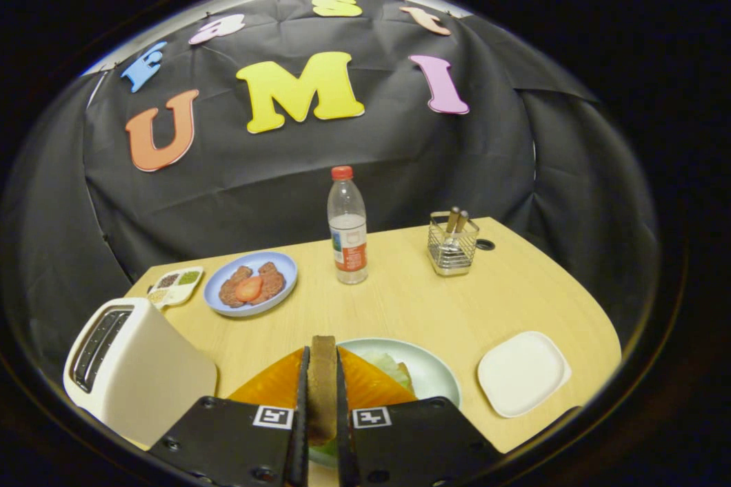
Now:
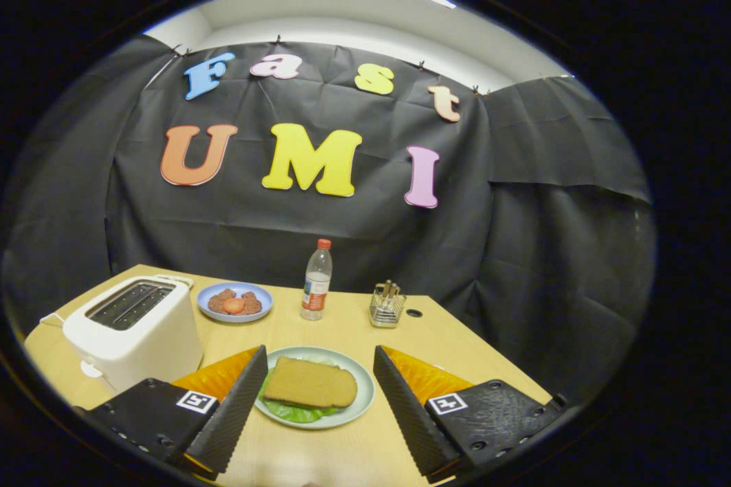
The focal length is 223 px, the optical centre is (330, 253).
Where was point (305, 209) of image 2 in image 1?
[311, 142]
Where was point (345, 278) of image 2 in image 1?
[384, 212]
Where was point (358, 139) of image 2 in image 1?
[347, 56]
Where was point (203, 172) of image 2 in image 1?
[177, 145]
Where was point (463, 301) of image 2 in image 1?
[524, 219]
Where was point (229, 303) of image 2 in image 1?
[243, 288]
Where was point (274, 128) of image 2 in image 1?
[240, 73]
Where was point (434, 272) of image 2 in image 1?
[487, 186]
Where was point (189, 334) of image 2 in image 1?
[183, 358]
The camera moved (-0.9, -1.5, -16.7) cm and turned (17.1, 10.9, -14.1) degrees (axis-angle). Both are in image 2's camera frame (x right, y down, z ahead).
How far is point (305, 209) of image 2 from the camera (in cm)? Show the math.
In image 1: (311, 142)
Lens distortion: too large to triangulate
Depth ≈ 80.4 cm
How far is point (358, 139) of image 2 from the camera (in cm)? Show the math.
In image 1: (347, 56)
Lens distortion: too large to triangulate
Depth ≈ 76.5 cm
